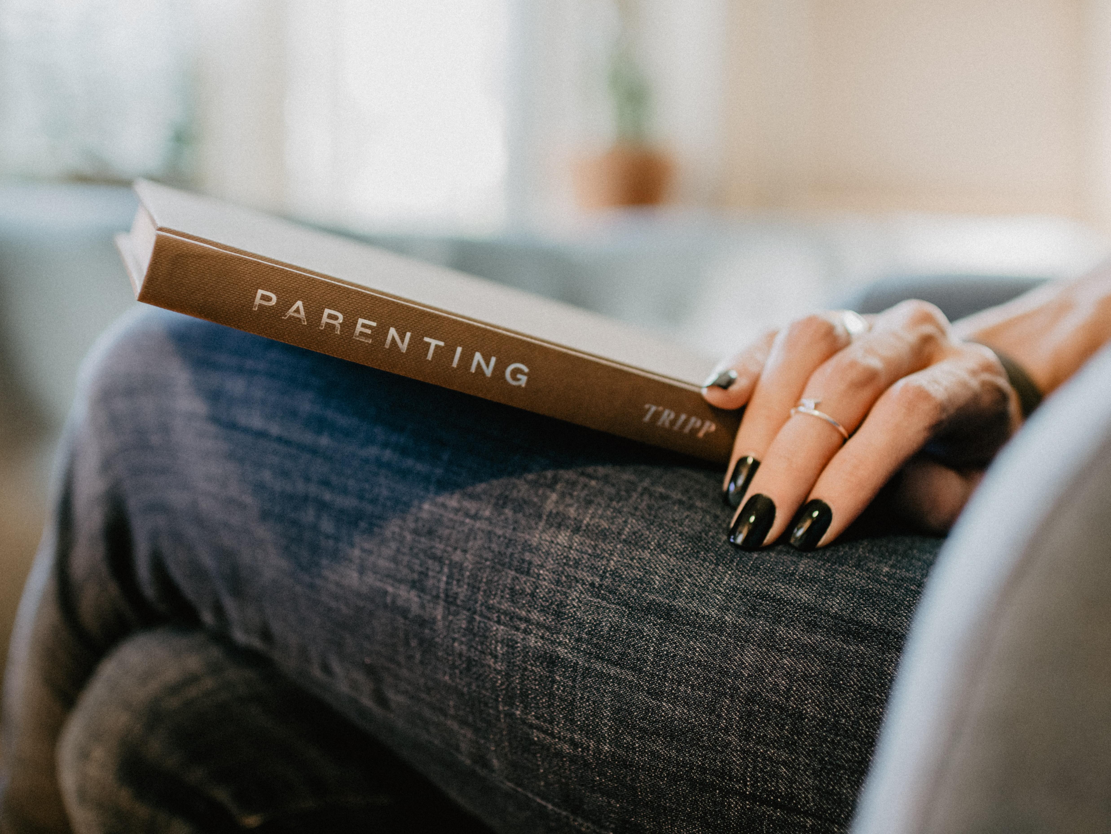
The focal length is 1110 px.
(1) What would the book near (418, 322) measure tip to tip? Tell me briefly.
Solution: I'd guess 21.8cm.
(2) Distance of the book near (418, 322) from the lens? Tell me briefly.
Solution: Approximately 36.1cm.
